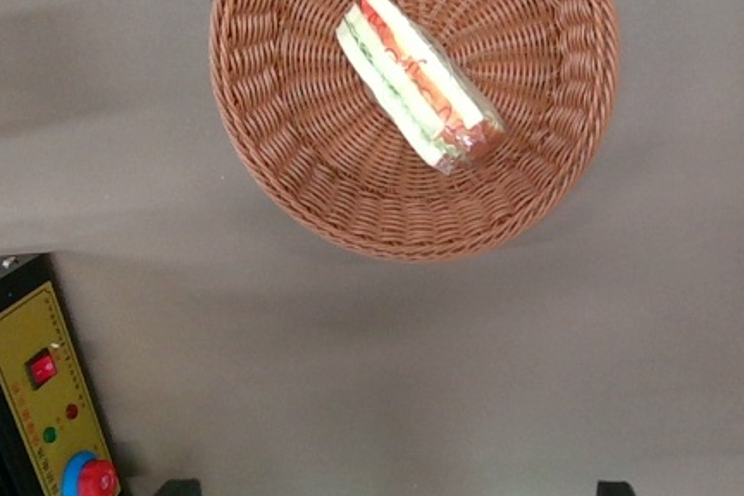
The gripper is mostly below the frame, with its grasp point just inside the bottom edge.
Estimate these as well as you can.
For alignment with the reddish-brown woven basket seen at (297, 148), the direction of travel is left.
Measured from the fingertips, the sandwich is 13.0 in away.
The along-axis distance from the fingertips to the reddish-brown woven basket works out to 15.4 in.
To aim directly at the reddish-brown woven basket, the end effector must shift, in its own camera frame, up.
